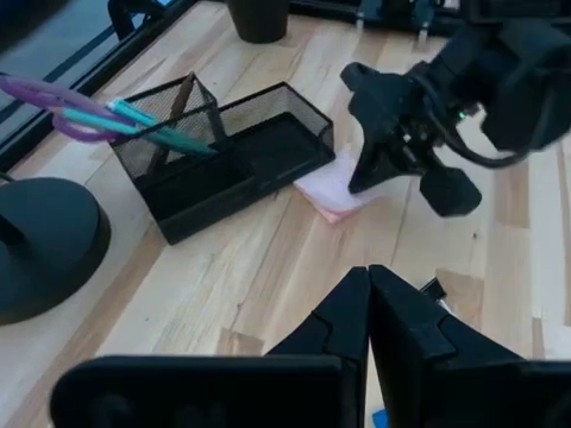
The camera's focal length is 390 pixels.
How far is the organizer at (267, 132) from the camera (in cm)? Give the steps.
True span ≈ 21.2 cm
Edge pixels: (139, 190), (301, 97)
Apparent span = √((301 − 139)² + (190 − 97)²) = 187 px
Distance = focal length × true span / apparent span = 390 × 21.2 / 187 = 44.2 cm
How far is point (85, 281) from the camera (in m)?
0.354
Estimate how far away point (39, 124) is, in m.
0.468
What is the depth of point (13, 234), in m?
0.348
